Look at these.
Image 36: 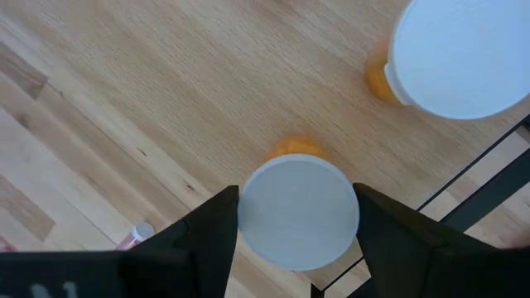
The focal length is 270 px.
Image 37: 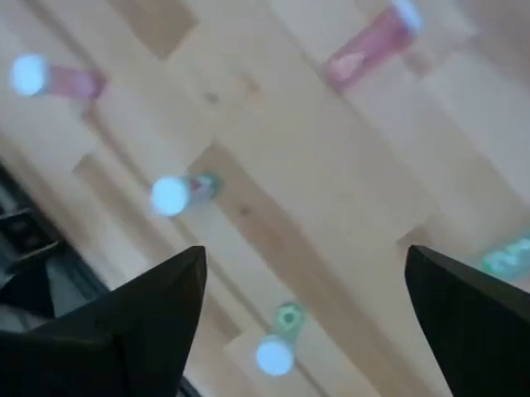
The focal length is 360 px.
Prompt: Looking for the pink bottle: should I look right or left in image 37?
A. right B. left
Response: A. right

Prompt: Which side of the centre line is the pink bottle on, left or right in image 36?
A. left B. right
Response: A. left

